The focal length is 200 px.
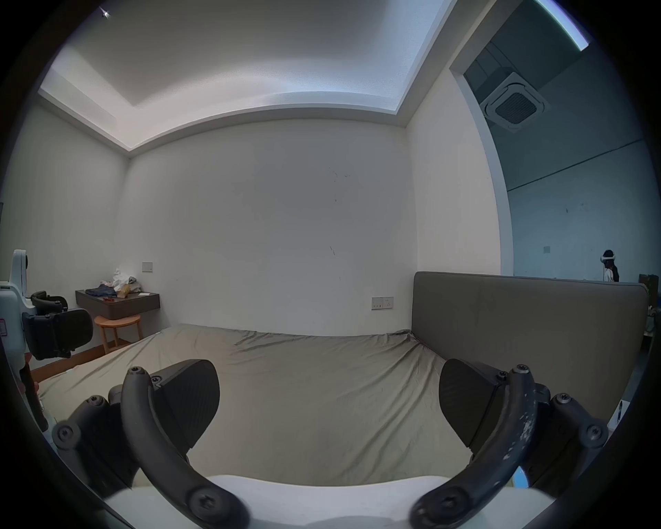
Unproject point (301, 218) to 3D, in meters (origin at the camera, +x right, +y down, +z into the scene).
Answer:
(-0.222, -0.349, 1.430)

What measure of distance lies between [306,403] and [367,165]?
1.627m

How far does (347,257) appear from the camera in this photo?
1441 mm

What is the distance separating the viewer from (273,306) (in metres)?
1.411

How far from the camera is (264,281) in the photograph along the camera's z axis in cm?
141.1

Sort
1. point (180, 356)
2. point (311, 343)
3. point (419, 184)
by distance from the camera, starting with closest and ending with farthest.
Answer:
1. point (180, 356)
2. point (311, 343)
3. point (419, 184)

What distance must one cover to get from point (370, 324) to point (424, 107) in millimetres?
1779

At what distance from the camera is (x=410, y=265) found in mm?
1459

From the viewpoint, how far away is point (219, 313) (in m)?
1.387

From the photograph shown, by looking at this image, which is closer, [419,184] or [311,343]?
[311,343]

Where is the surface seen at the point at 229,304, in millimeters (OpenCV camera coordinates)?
(-798, 310, 1393)

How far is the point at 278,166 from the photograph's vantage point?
1424mm

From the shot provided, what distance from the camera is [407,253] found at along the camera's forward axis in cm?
146.0

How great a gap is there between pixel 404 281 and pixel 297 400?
1.147 metres

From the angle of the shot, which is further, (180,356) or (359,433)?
(180,356)

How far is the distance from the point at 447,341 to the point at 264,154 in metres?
1.881

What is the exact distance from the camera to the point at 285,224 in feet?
4.672

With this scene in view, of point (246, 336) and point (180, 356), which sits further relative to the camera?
point (246, 336)

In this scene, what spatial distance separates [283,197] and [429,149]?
1165 mm

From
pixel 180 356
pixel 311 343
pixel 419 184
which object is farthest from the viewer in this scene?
pixel 419 184

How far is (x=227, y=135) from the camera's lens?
1.393m

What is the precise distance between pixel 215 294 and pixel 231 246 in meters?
0.410

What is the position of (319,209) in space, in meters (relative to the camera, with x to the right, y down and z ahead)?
(-0.083, -0.415, 1.436)
